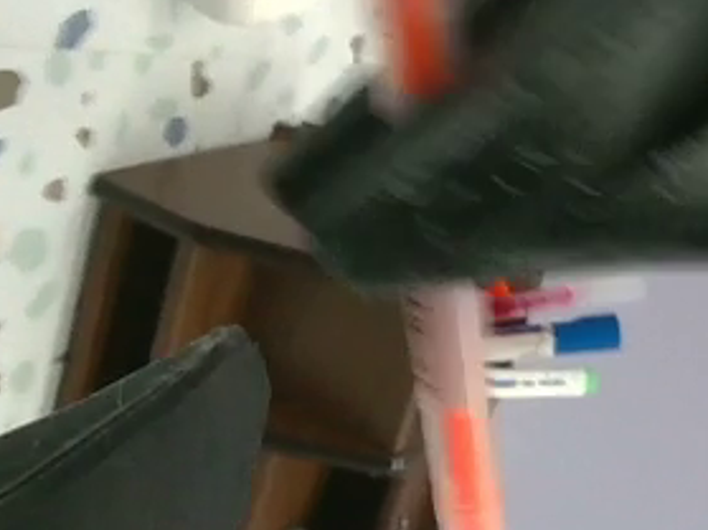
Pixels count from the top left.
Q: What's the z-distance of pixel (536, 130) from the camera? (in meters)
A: about 0.113 meters
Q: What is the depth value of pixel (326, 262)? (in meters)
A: about 0.116 meters
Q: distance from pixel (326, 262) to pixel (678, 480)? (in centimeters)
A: about 62.9 centimeters
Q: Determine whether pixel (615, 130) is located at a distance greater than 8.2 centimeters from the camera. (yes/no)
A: yes
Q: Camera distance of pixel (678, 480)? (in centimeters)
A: about 68.1 centimeters
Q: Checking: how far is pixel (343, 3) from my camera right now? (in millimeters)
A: about 490 millimeters
